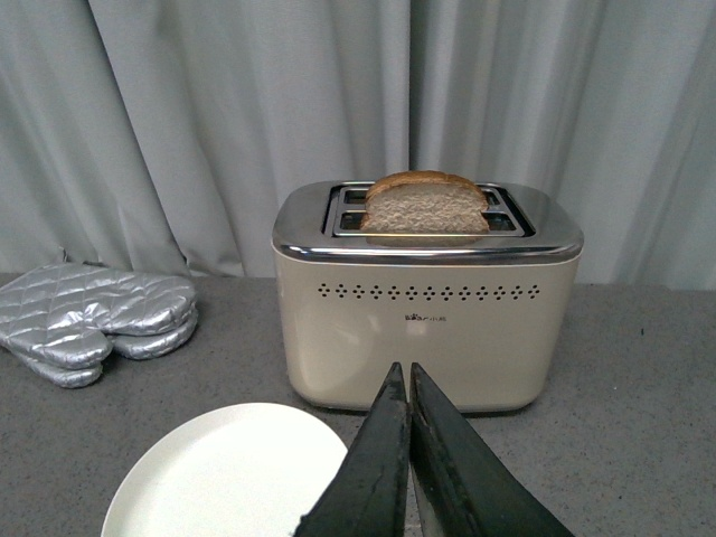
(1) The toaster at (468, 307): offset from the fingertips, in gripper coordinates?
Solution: right by 7.8 cm; down by 12.9 cm; forward by 21.5 cm
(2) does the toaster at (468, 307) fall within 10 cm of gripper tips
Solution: no
